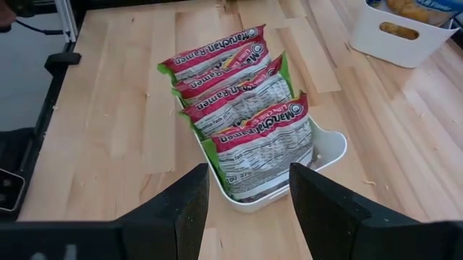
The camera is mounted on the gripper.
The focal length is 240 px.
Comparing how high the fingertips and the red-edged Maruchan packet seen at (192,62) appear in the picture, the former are lower.
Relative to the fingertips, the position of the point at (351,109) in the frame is higher.
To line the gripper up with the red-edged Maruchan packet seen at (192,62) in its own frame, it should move 5.4cm to the left and 3.5cm up.
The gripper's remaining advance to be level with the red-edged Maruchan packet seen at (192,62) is 18.4cm.
